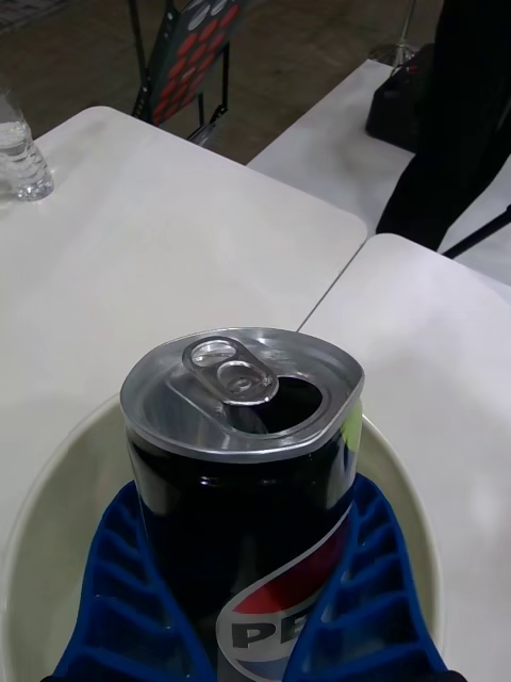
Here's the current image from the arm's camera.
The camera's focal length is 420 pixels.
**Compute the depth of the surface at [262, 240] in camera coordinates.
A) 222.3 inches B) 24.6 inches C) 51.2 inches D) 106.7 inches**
B)

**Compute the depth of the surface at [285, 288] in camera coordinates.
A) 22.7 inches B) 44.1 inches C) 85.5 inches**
A)

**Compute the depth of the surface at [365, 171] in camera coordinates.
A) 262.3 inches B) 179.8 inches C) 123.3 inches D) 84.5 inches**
D)

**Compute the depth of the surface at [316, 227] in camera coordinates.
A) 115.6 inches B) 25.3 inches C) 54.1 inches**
B)

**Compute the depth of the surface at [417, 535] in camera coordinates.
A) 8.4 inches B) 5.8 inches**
A)

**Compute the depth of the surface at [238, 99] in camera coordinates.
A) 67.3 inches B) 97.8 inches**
B)

